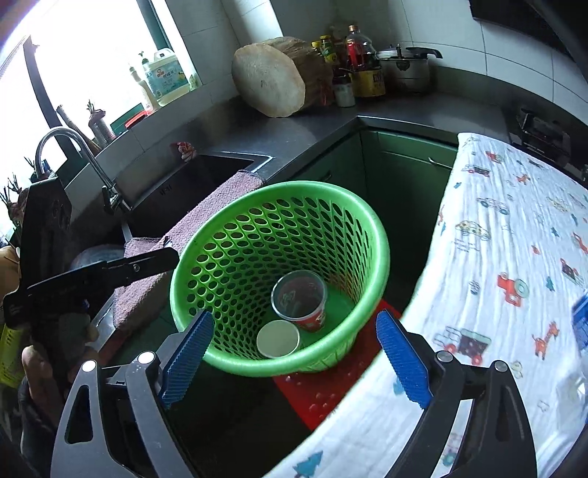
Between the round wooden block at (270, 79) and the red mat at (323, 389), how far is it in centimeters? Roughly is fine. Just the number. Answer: 83
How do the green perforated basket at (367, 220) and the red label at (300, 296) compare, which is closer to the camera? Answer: green perforated basket
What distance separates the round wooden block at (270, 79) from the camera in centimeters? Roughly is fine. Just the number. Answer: 57
